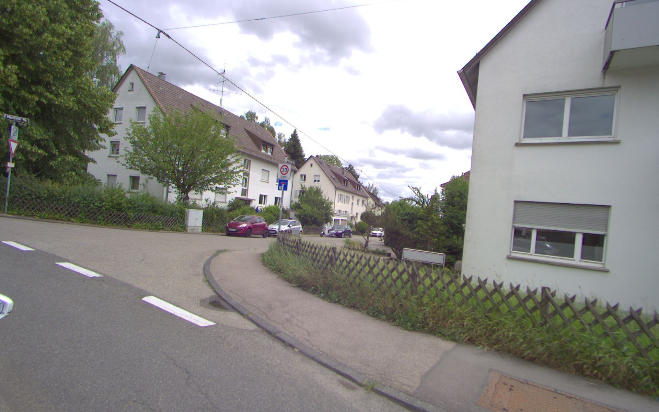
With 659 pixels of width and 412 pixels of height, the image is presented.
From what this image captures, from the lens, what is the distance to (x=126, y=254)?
8.59 meters

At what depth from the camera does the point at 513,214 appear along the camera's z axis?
957cm

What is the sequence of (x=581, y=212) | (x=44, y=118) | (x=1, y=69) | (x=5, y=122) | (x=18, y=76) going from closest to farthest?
1. (x=581, y=212)
2. (x=1, y=69)
3. (x=5, y=122)
4. (x=18, y=76)
5. (x=44, y=118)

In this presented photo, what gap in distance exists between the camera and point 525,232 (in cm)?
953

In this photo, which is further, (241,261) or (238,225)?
(238,225)

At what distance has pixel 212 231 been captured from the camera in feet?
74.2

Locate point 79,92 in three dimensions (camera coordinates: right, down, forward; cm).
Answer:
(-1364, -638, 1837)

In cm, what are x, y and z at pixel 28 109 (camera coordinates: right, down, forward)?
(-1471, -496, 1647)

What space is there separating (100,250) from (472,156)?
10575 millimetres

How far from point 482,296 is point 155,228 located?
59.2 feet

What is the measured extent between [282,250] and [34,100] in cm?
1615

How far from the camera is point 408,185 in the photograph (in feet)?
93.3

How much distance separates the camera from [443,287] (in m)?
5.12

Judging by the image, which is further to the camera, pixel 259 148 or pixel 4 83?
pixel 259 148

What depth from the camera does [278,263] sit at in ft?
27.5

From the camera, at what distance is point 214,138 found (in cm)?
2158

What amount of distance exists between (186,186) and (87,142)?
5.99 metres

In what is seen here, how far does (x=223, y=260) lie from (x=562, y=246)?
9222 mm

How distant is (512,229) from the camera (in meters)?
9.55

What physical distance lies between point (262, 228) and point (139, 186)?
463 inches

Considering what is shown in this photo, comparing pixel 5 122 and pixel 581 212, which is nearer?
pixel 581 212

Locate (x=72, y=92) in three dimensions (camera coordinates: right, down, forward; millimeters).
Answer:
(-13544, -6200, 17724)

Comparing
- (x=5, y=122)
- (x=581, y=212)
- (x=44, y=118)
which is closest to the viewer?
(x=581, y=212)
